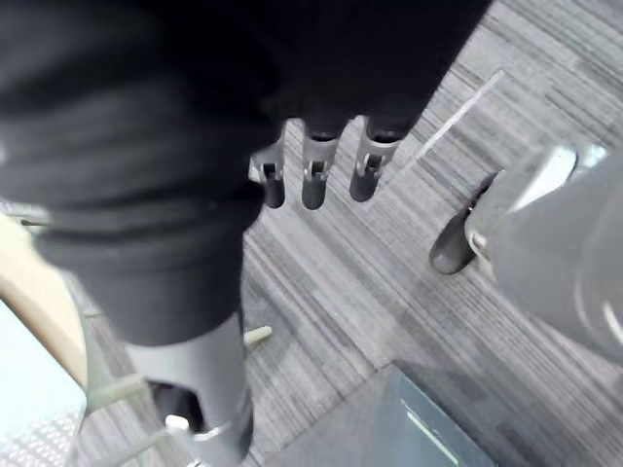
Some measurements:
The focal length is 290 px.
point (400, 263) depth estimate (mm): 562
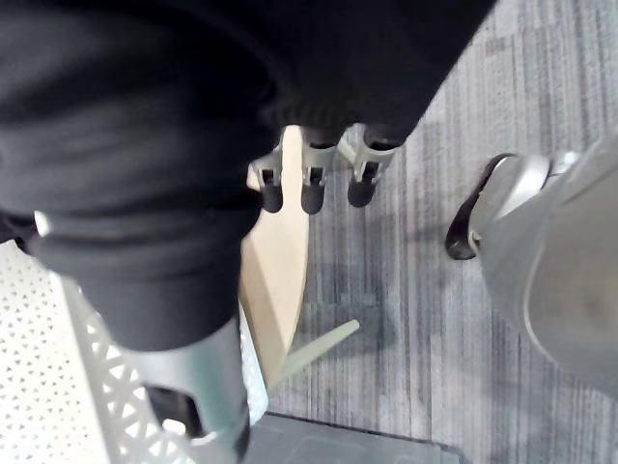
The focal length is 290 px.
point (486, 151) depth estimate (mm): 520
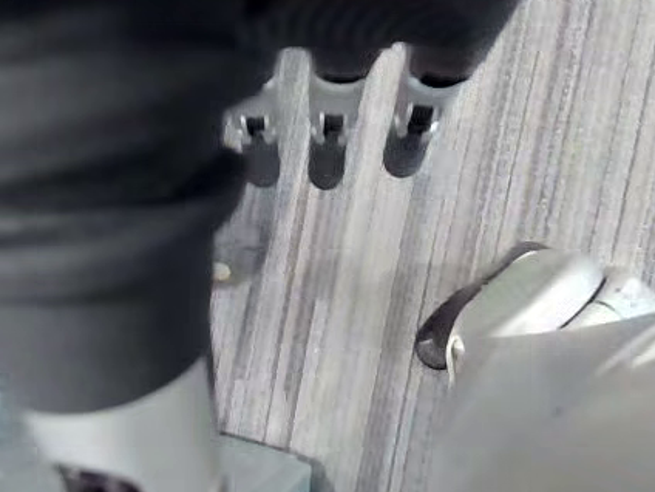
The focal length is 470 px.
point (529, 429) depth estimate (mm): 185
